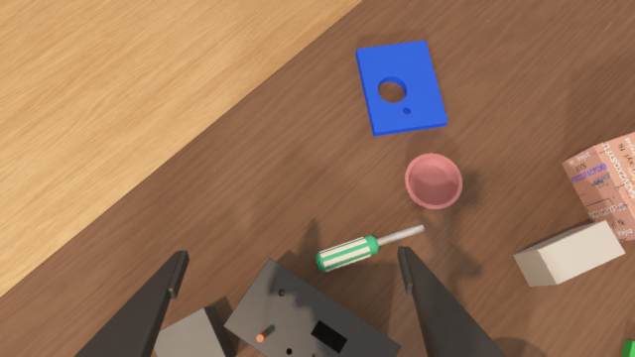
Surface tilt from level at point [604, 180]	90°
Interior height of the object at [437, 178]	1.1 centimeters
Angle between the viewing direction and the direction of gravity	17°
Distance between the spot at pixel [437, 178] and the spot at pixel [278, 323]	20.7 centimeters
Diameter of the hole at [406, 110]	0.8 centimeters
